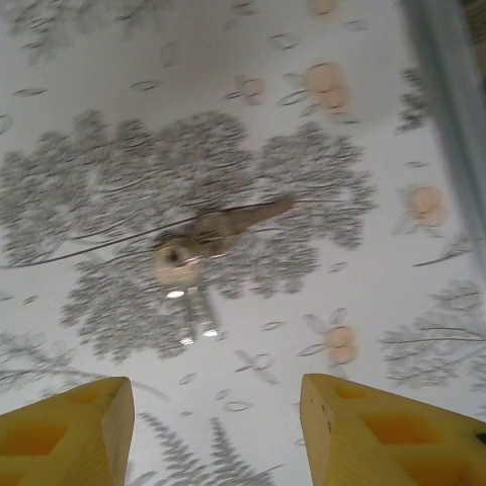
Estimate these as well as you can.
### Across the image, toward the key at (216,232), which way does the flowered cloth at (37,304) need to go? Left or right?
right

### Does a forward translation of 100 millimeters carry the gripper's fingertips past the point level with the key at (216,232)?
yes

